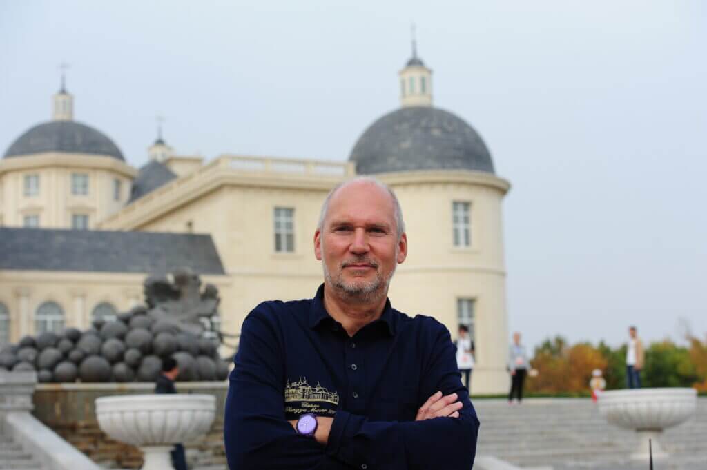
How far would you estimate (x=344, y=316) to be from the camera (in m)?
3.29

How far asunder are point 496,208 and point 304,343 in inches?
1554

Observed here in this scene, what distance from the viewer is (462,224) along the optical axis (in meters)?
41.5

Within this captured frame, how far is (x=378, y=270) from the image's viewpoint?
10.7 feet

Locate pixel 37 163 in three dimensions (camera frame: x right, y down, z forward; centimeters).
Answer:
(-1586, -357, 5769)

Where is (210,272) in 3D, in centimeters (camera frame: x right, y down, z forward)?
(-494, 131, 3966)

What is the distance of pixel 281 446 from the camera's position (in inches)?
122

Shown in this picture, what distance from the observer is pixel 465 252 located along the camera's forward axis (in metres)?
41.1

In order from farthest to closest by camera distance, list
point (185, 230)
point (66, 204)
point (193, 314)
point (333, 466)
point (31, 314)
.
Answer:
1. point (66, 204)
2. point (185, 230)
3. point (31, 314)
4. point (193, 314)
5. point (333, 466)

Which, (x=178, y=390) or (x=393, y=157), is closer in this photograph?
(x=178, y=390)

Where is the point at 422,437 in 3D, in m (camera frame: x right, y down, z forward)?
(0.19, 0.55, 3.12)

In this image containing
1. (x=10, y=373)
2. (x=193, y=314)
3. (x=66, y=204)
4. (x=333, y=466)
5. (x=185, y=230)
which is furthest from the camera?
(x=66, y=204)

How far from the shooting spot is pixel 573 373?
49.1 meters

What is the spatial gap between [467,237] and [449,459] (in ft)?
127

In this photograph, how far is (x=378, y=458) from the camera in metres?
3.10

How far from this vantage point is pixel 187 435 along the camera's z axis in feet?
35.9

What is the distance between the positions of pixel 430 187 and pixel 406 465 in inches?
1495

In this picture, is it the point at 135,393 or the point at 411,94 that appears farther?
the point at 411,94

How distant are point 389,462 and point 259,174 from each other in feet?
126

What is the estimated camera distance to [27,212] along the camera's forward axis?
58.5 m

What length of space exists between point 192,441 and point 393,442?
1148 cm

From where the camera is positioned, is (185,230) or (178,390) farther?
(185,230)

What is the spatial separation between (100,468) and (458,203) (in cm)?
3238
